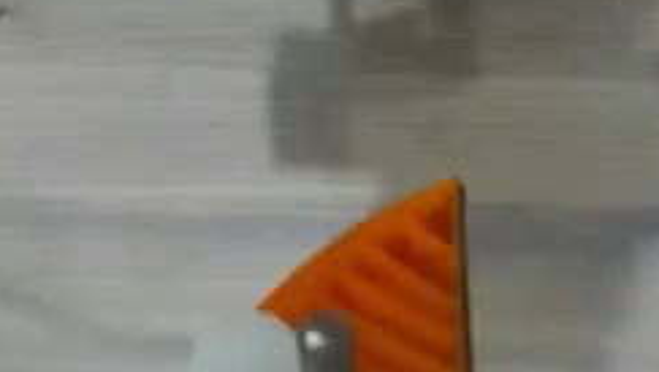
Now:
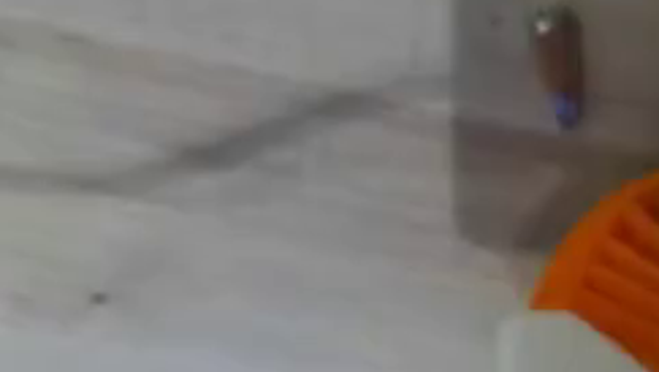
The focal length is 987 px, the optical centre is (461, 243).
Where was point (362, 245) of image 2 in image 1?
out of view
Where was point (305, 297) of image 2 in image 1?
out of view
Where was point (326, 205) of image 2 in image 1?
out of view
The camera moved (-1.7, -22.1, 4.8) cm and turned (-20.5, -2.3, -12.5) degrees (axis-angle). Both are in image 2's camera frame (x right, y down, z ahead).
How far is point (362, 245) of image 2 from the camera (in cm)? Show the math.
In image 1: out of view, so can't triangulate
Depth ≈ 20.9 cm
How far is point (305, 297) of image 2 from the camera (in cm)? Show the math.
In image 1: out of view, so can't triangulate
Depth ≈ 21.9 cm
